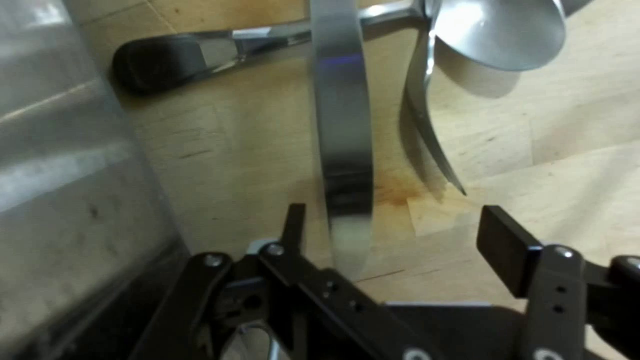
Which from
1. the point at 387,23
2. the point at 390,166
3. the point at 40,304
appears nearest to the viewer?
the point at 40,304

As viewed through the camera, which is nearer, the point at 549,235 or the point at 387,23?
the point at 387,23

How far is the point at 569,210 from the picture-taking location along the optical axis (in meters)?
0.18

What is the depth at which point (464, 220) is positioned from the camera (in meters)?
0.18

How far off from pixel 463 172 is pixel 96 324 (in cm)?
15.4

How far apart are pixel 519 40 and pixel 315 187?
0.343 feet

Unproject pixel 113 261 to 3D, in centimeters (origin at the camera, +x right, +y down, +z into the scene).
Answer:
(-5.5, 2.1, 9.6)

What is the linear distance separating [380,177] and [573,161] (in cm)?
8.9

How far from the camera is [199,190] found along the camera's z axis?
0.18 metres

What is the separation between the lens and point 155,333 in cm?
8.3

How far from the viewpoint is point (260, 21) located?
15.2 centimetres

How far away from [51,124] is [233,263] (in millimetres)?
59

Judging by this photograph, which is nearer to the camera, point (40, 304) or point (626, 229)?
point (40, 304)

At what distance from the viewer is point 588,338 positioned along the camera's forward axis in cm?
20.1

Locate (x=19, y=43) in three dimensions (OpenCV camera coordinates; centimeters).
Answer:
(-7.0, -3.2, 8.4)

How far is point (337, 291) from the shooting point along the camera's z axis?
0.09 meters

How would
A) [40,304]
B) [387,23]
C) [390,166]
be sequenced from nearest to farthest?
[40,304]
[387,23]
[390,166]

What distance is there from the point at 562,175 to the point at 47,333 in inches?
7.82

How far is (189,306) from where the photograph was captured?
0.09 m

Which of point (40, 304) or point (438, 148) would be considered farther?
point (438, 148)

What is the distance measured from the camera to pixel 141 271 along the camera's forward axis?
105 mm

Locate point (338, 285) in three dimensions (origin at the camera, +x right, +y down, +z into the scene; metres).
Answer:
(0.004, 0.026, 0.093)
